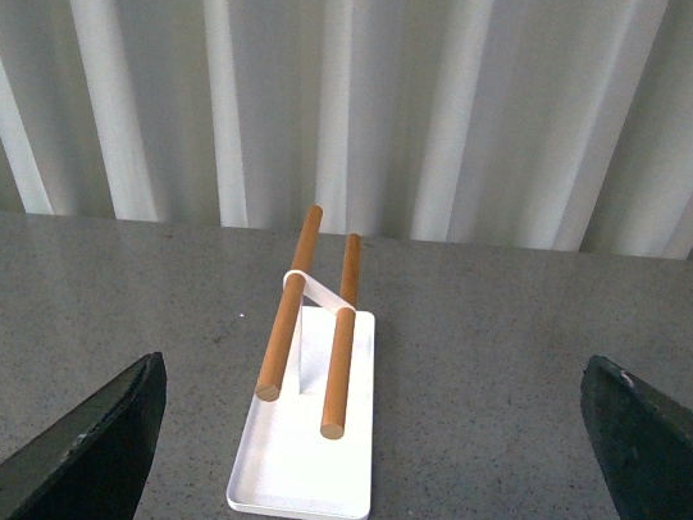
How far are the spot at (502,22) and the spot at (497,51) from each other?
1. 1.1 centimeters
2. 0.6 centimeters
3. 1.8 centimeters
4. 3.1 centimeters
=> 4. 3.1 centimeters
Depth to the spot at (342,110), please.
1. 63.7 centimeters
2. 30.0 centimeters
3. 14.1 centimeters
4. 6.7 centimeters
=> 1. 63.7 centimeters
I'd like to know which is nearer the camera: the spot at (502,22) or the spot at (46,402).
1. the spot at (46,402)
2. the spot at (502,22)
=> 1. the spot at (46,402)
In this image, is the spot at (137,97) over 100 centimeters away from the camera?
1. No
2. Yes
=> 1. No
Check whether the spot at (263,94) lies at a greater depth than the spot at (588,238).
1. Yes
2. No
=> 2. No
